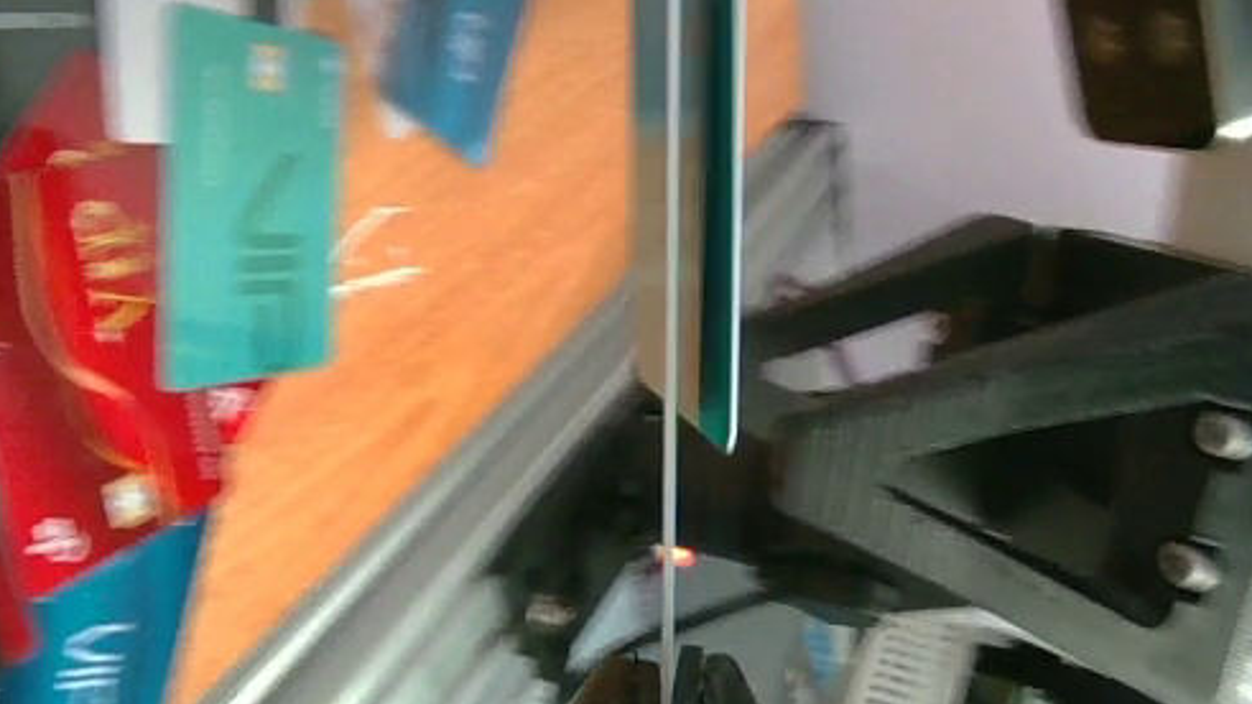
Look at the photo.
### Find the depth of the card at x=253, y=159.
(A) 16.0 cm (B) 23.9 cm
(B)

### What is the longest dimension of the card at x=253, y=159?
(A) 4.7 cm (B) 8.6 cm (C) 1.4 cm (D) 2.5 cm
(B)

